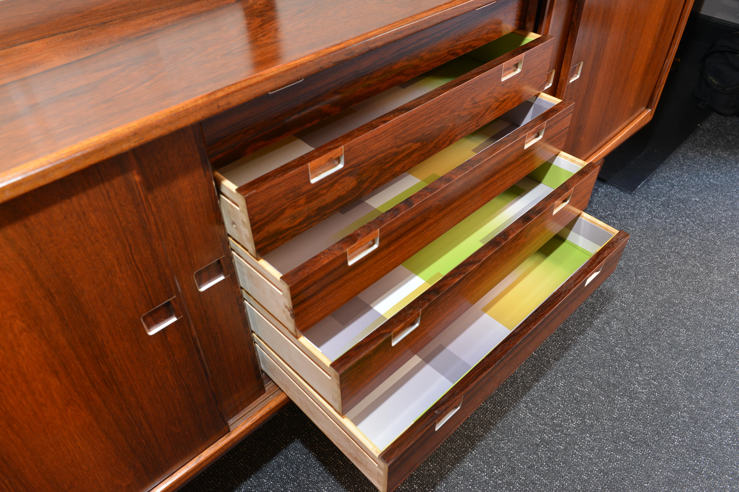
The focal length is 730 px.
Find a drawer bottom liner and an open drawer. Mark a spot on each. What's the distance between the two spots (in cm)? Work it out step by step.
Drawer bottom liner: pixel (474, 333), depth: about 143.6 cm
Open drawer: pixel (426, 285), depth: about 139.9 cm
Offset in the image plane: about 13.7 cm
Depth offset = 143.6 - 139.9 = 3.7 cm
Distance = sqrt(offset in the image plane^2 + depth offset^2) = sqrt(13.7^2 + 3.7^2) = 14.2 cm
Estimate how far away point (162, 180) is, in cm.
105.2
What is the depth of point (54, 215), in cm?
97.6
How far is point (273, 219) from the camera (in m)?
1.119
